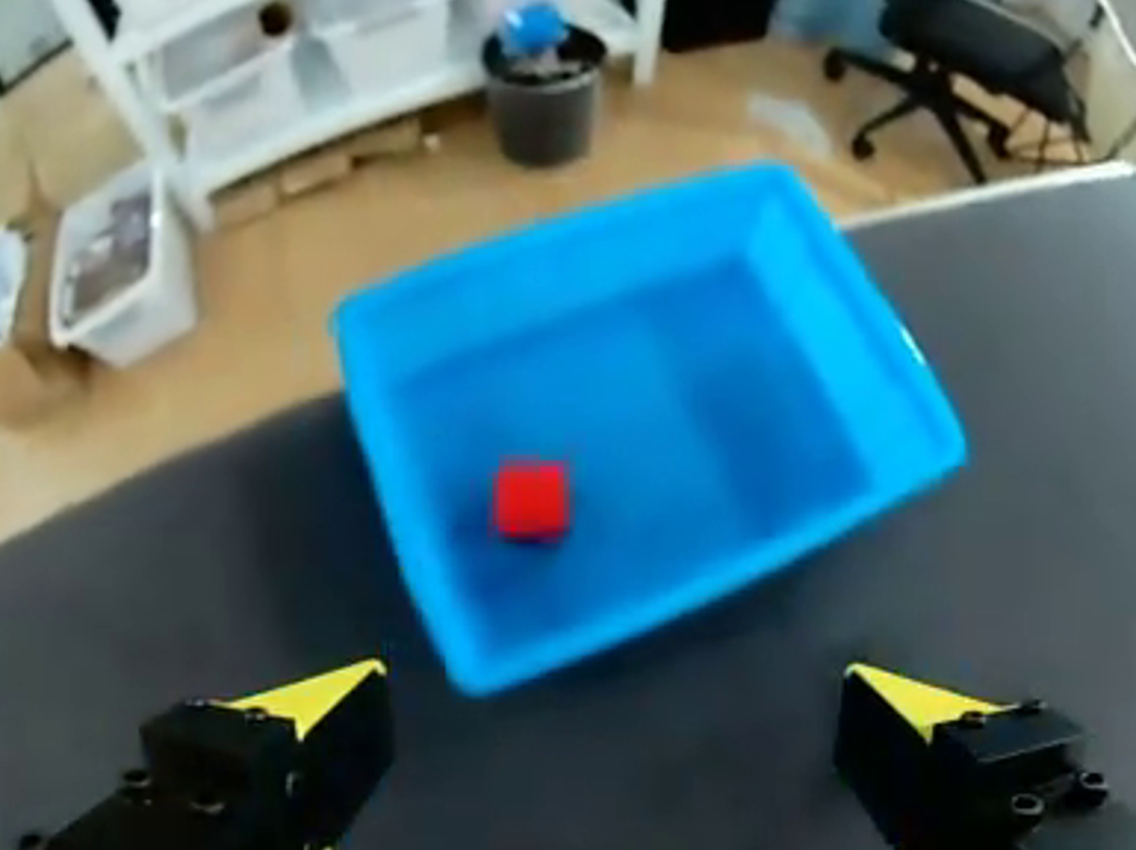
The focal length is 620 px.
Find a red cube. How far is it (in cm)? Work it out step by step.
Pixel: (532, 488)
Edge pixels: (531, 461), (531, 538)
Size in pixels = 538 - 461 = 77 px
Physical size: about 3.2 cm
Distance from the camera = focal length * physical size / size in pixels = 620 * 3.2 / 77 = 25.8 cm
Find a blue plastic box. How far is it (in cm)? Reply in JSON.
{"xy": [688, 343], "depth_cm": 32.2}
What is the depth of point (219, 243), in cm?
115.9
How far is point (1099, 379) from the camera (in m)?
0.346
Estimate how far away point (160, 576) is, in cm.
26.5
